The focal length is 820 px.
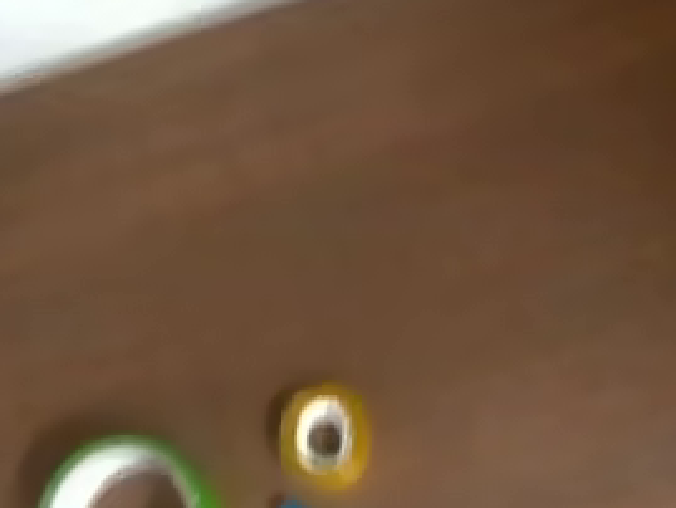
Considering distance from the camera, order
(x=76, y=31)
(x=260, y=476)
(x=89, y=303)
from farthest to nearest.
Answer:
(x=76, y=31)
(x=89, y=303)
(x=260, y=476)

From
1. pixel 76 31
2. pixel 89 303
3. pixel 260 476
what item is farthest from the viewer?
pixel 76 31

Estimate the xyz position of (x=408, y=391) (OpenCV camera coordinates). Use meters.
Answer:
(0.043, 0.083, 0.494)

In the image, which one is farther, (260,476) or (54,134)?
(54,134)

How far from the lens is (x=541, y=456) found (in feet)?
1.555

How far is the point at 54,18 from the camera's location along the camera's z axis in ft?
1.871

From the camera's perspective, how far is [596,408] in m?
0.481

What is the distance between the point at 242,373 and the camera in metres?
0.508

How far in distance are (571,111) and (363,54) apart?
154mm

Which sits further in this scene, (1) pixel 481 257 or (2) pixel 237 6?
(2) pixel 237 6

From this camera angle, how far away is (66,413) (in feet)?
1.665

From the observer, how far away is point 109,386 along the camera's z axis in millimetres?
512

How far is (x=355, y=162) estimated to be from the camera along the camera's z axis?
556 millimetres

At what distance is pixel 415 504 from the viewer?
0.470 m

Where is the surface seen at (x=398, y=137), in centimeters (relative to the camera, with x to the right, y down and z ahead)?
(4.2, -8.1, 56.1)

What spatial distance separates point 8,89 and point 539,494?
1.520ft

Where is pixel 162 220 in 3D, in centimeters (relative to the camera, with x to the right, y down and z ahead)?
(-11.8, -2.3, 55.3)

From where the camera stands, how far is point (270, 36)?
602mm

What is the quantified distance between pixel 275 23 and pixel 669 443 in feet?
1.292

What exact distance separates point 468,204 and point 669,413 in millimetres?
178

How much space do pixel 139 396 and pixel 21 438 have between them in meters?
0.076

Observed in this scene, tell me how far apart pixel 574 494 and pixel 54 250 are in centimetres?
36.5

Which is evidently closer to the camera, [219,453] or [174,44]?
[219,453]
